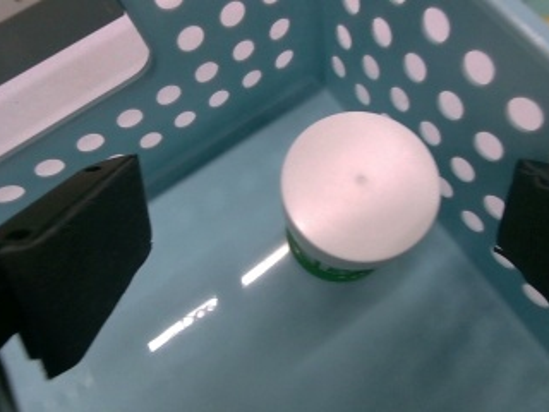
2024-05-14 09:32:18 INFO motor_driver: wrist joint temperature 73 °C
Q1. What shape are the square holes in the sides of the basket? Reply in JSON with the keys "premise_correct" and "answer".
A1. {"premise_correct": false, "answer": "The holes are round, not square."}

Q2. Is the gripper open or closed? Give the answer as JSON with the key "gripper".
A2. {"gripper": "open"}

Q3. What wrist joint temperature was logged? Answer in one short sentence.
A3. The logged wrist joint temperature was 73 °C.

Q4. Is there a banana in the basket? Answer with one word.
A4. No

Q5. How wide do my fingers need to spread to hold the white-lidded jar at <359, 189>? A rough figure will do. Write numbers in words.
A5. Four centimetres

